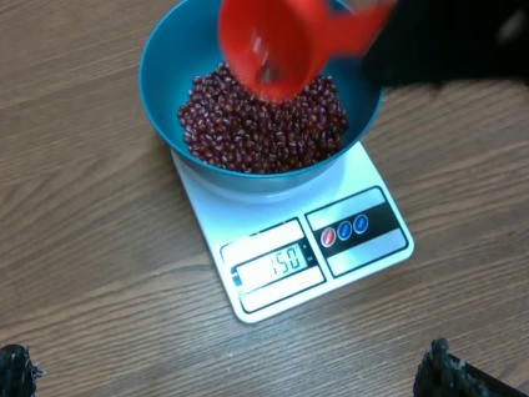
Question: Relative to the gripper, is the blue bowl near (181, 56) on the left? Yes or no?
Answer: yes

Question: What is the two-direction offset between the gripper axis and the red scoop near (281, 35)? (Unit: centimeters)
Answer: To line the gripper up with the red scoop near (281, 35) in its own frame, it should move 2.7 cm to the right and 6.8 cm up.

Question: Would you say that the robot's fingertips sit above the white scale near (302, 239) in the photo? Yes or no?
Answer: No.

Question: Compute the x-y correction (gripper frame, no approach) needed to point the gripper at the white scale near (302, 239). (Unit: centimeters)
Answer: You'd move 5.6 cm to the right and 7.8 cm down.

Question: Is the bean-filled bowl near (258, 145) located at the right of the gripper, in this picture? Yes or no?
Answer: yes

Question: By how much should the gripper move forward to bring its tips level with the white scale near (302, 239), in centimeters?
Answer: Something like 21.2 cm.

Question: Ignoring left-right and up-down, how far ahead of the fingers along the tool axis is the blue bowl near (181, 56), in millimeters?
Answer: Around 272 mm forward.

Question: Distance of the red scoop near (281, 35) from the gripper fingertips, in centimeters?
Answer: Distance is 18.1 cm.

